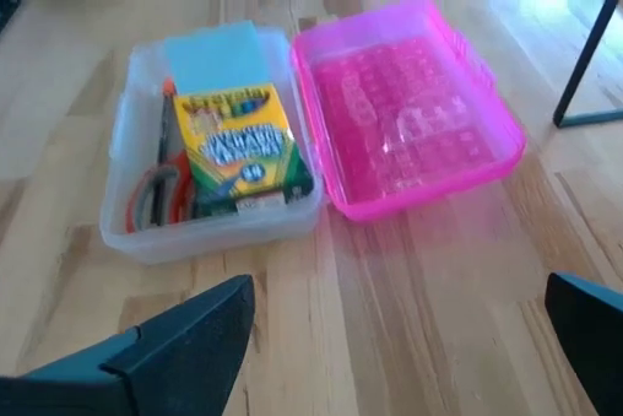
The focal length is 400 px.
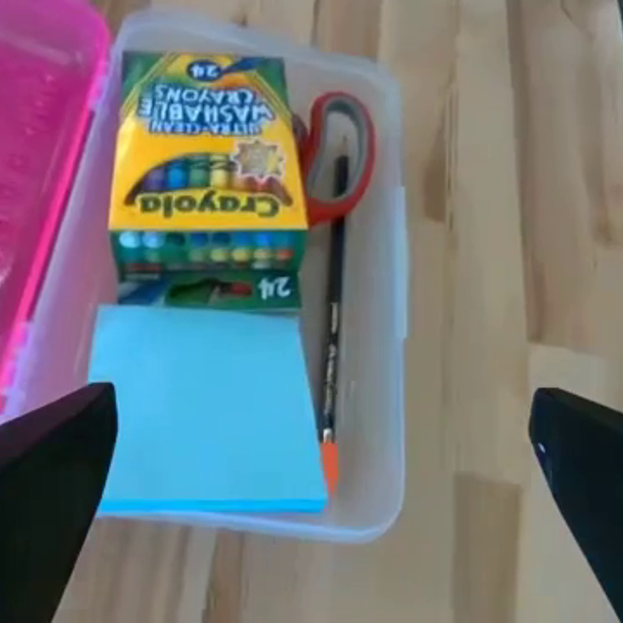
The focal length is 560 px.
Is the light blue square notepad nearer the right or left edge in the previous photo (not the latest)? left
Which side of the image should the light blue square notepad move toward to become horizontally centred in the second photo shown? right
